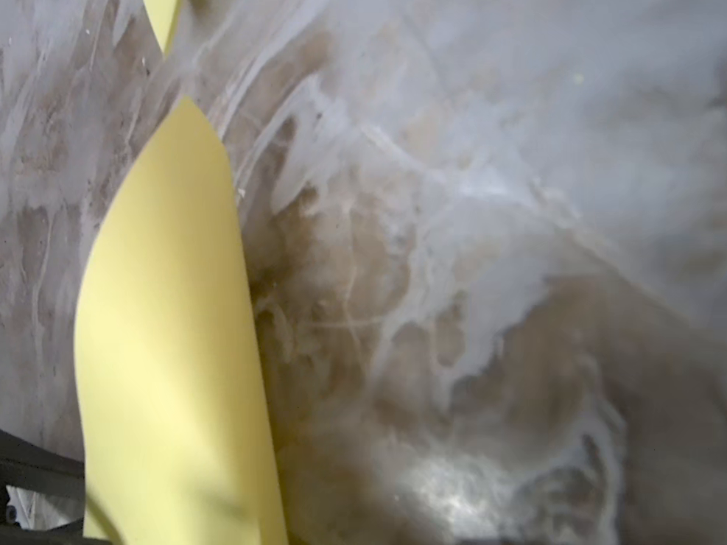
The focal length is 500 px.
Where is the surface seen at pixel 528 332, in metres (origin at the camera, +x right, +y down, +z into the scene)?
(0.027, 0.010, 0.090)

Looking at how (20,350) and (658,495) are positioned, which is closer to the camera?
(658,495)

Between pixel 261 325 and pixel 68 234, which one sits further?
pixel 68 234

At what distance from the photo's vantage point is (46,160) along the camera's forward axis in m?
0.19

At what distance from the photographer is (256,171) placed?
0.414 feet

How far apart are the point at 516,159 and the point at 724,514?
5.7cm

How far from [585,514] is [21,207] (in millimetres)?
240

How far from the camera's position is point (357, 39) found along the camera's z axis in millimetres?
110

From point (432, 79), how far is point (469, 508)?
0.08 meters

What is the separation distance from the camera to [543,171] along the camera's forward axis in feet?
0.29

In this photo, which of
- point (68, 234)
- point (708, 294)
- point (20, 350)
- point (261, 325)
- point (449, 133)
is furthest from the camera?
point (20, 350)

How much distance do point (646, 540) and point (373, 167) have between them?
0.250 feet

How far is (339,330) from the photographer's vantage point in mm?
112

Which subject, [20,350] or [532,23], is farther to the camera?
[20,350]

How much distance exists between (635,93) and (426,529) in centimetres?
7.9

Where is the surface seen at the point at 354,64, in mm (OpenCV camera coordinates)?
(-3, -41, 110)

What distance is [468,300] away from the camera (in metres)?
0.10

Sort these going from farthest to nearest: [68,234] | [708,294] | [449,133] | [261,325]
[68,234] → [261,325] → [449,133] → [708,294]

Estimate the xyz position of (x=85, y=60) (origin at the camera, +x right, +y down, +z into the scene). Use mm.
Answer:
(-102, -72, 174)

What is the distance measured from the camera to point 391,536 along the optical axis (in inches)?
4.08

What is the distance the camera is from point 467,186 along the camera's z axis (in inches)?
3.80

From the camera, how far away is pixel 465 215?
0.10m

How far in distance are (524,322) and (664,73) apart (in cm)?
3.8
